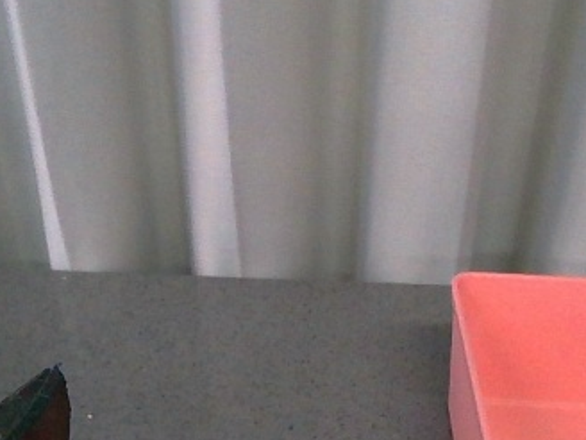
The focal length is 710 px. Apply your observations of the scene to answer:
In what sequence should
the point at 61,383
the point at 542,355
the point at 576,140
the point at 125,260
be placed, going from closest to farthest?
the point at 61,383
the point at 542,355
the point at 576,140
the point at 125,260

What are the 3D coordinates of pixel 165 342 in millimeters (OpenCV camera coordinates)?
(-103, 99, 571)

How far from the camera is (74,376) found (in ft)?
1.757

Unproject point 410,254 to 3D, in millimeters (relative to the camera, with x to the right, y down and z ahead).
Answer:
(104, 31, 634)

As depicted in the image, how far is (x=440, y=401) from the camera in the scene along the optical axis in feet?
1.662

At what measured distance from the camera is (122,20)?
0.570 meters

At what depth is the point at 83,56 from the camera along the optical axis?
57.2cm

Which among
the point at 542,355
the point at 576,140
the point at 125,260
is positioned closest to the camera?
the point at 542,355

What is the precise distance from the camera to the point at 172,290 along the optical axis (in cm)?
63.7

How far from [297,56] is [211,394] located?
26.7cm

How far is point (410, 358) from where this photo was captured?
1.811 feet

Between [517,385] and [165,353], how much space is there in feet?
0.878

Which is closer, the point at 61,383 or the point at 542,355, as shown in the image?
the point at 61,383

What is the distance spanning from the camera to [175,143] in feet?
2.025

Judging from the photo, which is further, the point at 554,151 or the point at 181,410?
the point at 554,151

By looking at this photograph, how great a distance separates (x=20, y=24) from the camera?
545 mm

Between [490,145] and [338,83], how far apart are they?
136 mm

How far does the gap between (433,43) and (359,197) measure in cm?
14.9

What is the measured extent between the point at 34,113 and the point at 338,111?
249 mm

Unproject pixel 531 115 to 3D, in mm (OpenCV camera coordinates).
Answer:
(197, -86, 589)

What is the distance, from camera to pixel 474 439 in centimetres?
37.5

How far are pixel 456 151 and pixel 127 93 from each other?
0.276 meters
